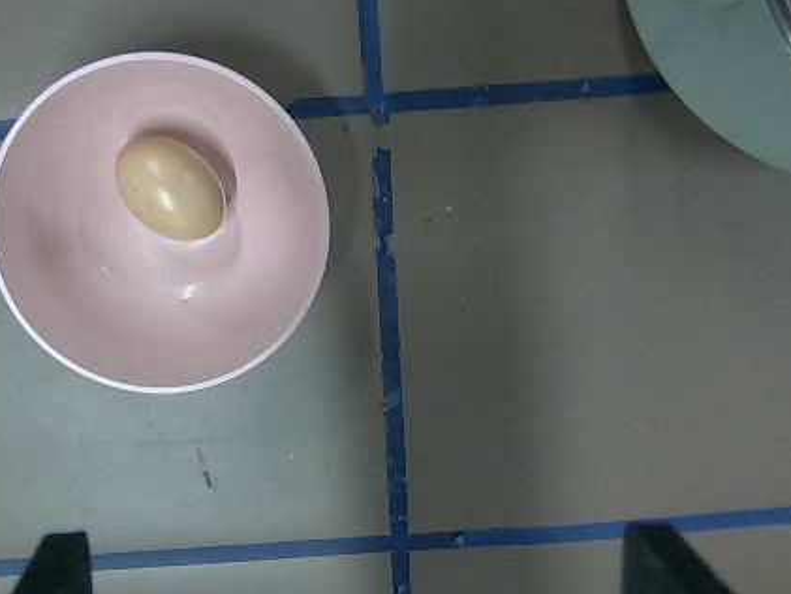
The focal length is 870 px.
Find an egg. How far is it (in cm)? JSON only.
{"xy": [171, 188], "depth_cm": 40.2}
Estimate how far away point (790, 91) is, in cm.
32.6
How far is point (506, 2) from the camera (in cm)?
42.8
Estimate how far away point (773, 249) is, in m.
0.450
